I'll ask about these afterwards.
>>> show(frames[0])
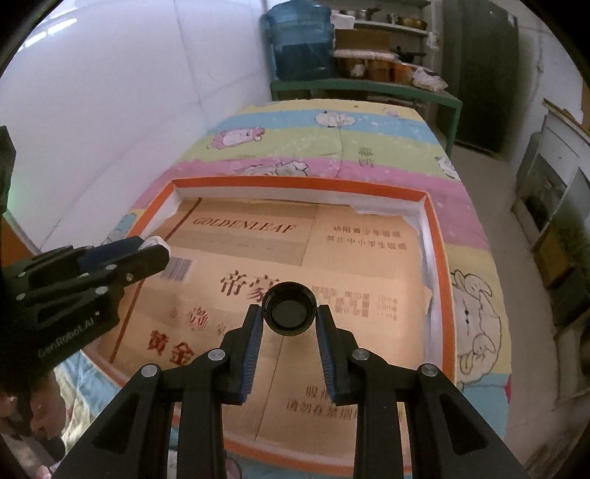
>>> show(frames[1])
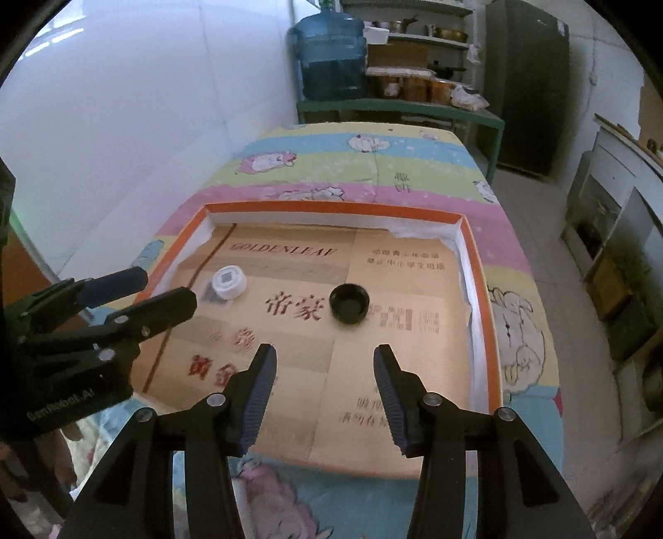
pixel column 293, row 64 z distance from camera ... 69.4 centimeters
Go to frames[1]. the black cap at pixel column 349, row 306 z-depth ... 19.0 centimeters
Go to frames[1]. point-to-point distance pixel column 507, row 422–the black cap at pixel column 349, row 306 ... 14.1 centimeters
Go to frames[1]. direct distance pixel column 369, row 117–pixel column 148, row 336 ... 167.4 centimeters
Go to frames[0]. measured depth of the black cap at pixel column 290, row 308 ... 12.6 centimeters
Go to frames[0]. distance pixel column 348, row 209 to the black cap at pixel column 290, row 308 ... 13.7 centimeters
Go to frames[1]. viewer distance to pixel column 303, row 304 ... 20.5 centimeters
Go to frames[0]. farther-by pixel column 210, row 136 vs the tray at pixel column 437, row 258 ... 27.7 centimeters
